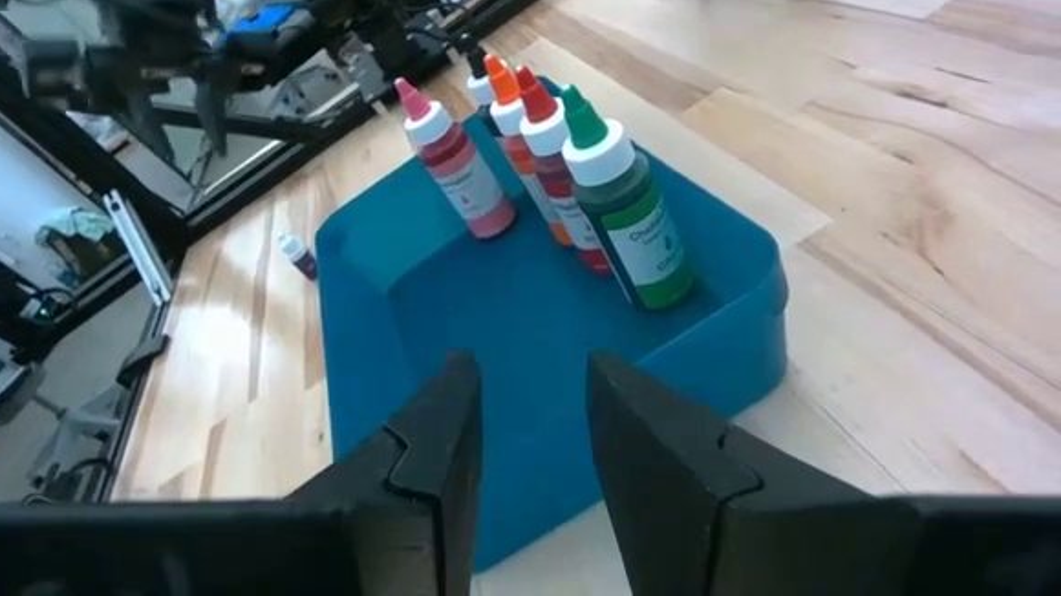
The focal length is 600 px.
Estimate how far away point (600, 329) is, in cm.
30.9
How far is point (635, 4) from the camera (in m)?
0.550
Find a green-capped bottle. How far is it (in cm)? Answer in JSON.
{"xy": [615, 191], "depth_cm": 24.3}
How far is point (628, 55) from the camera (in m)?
0.491
